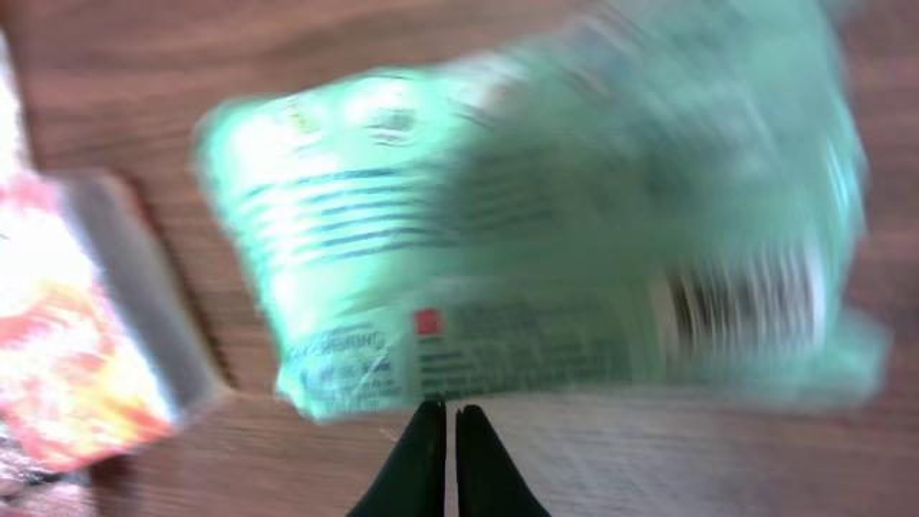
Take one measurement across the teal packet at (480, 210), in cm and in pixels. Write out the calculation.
True span ≈ 15.2 cm
Edges: (219, 217), (862, 200)
Span in the image = √((862 − 219)² + (217 − 200)²) = 643 px
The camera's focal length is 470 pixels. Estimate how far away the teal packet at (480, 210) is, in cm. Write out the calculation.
Depth = focal length × true span / span in the image = 470 × 15.2 / 643 = 11.1 cm
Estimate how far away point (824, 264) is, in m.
0.092
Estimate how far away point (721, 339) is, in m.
0.099
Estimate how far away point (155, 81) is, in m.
0.128
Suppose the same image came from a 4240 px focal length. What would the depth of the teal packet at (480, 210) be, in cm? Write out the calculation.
Depth = focal length × true span / span in the image = 4240 × 15.2 / 643 = 100.2 cm
